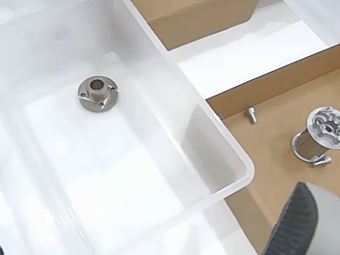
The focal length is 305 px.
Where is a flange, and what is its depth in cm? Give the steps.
Pixel: (98, 92)
Endpoints: (77, 94), (117, 94)
Size in pixels = 117 - 77 = 40 px
Physical size ≈ 5.4 cm
Depth = focal length × physical size / size in pixels = 305 × 5.4 / 40 = 41.2 cm
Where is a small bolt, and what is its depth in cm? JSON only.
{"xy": [252, 115], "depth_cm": 42.0}
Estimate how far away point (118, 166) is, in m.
0.389
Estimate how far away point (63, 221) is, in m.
0.340
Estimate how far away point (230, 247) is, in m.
0.362
